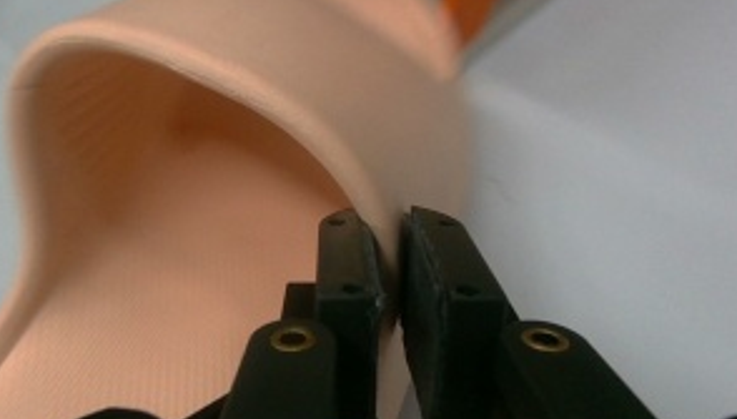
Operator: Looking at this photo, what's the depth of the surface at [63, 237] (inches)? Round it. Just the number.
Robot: 6
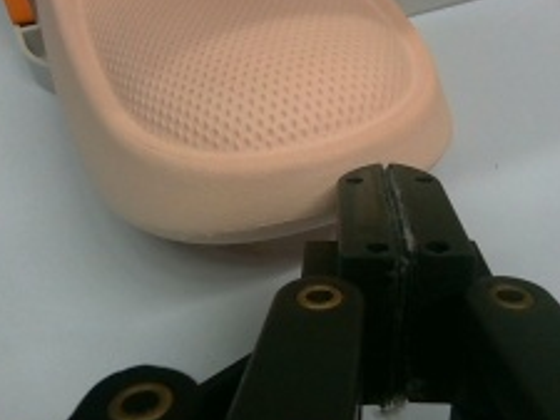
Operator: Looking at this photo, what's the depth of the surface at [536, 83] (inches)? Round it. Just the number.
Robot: 7
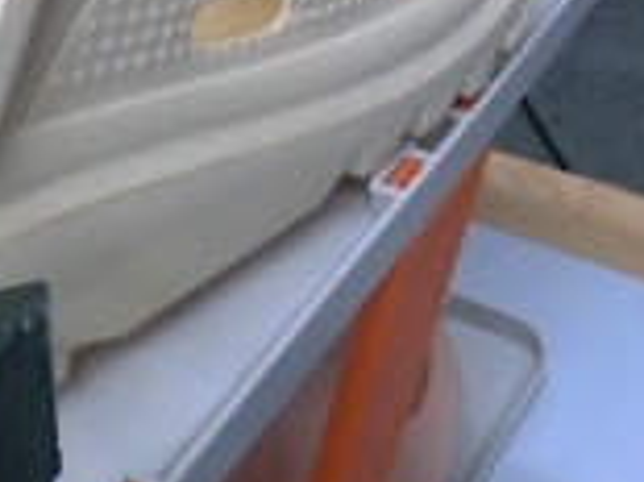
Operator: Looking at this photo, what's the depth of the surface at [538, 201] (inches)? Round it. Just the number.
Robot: 17
